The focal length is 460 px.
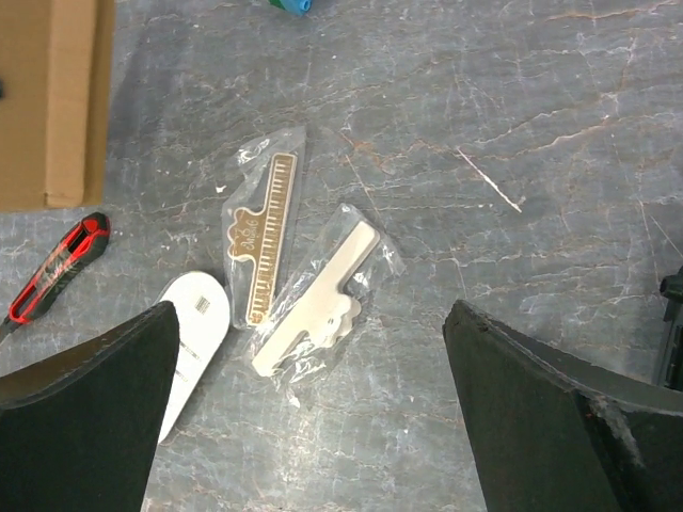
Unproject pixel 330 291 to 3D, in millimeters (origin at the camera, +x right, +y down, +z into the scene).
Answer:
(-9, 28, 368)

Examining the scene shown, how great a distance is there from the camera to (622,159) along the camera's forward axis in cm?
32.6

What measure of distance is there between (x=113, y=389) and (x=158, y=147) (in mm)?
401

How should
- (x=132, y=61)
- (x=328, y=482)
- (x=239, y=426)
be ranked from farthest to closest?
(x=132, y=61) > (x=239, y=426) > (x=328, y=482)

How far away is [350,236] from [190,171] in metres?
0.177

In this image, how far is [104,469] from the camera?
9.3 centimetres

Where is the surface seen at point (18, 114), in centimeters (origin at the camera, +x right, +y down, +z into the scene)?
(-22.3, -9.8, 30.5)

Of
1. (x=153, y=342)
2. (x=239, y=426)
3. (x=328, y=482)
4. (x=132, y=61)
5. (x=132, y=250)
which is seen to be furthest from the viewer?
(x=132, y=61)

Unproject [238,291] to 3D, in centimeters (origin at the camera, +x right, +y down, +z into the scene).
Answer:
(-8.7, 3.0, 38.5)

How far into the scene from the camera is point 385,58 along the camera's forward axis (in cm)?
39.0

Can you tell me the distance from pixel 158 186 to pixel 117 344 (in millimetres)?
376

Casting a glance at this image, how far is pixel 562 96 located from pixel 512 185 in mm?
74

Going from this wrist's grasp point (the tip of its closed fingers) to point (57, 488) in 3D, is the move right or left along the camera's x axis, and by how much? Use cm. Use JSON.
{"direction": "left", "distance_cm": 3.9}

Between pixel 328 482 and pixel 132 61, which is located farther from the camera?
pixel 132 61

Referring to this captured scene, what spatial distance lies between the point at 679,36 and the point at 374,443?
1.172ft

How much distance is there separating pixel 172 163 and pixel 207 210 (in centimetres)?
6.6

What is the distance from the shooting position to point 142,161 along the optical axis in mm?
453

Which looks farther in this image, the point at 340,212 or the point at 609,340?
the point at 340,212

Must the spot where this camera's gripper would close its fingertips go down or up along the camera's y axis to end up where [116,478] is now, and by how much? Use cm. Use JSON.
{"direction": "down", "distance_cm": 3.2}

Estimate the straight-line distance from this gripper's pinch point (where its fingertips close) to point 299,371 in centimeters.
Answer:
23.6

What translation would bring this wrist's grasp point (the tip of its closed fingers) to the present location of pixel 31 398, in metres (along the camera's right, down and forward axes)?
(-0.041, 0.006, -0.078)

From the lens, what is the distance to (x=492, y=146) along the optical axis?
353mm

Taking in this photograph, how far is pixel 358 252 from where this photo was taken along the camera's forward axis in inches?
14.42

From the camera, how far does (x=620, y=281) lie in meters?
0.315

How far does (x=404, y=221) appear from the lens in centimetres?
36.5

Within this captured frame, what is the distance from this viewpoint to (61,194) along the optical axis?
341mm

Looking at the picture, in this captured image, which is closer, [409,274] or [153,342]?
[153,342]
